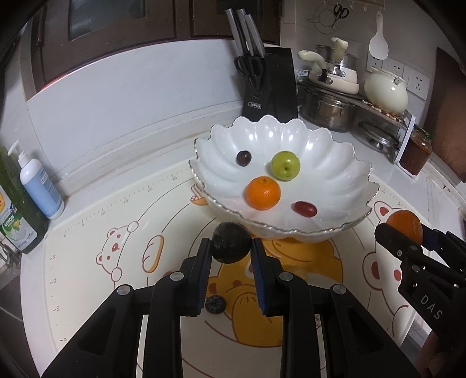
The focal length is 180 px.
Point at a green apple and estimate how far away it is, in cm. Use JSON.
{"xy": [285, 166], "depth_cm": 26.3}
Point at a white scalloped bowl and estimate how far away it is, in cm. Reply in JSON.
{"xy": [332, 180], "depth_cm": 28.5}
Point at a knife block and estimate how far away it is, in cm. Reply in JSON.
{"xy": [275, 100], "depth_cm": 38.6}
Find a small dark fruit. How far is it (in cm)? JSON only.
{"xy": [243, 158], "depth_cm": 30.7}
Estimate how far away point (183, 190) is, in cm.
29.0
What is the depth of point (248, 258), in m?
0.206
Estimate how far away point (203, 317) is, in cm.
15.6
